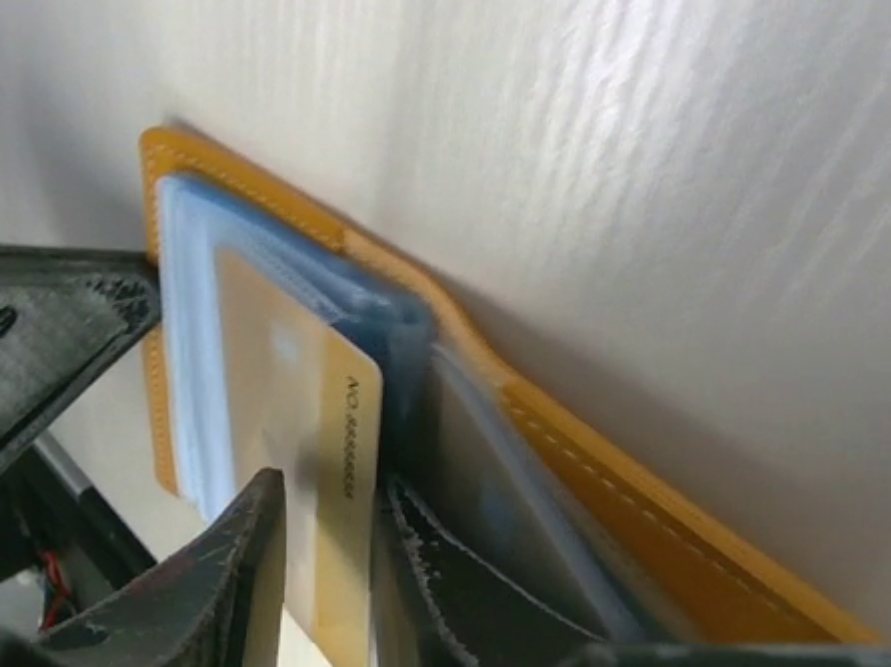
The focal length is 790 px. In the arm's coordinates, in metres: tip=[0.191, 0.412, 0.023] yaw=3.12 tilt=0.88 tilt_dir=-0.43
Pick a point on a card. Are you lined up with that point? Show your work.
Card: pixel (303, 389)
Spot straight below the gripper: (330, 483)
Offset right in the picture ≈ -0.003 m
Offset up in the picture ≈ 0.021 m
Picture right, in the arm's axes = (cos(yaw), sin(yaw)) = (cos(3.12), sin(3.12)) = (-1.000, 0.022)
Picture up, in the arm's axes = (-sin(yaw), cos(yaw)) = (-0.022, -1.000)
Move = offset right × picture right + offset up × picture up = -0.003 × (-1.000, 0.022) + 0.021 × (-0.022, -1.000) = (0.003, -0.021) m
New position = tip + move = (0.191, 0.412) + (0.003, -0.021) = (0.194, 0.391) m
Length of the move = √(0.003² + (-0.021)²) = 0.021 m
Lined up (within 0.02 m)? 0.021 ≥ 0.02, so no
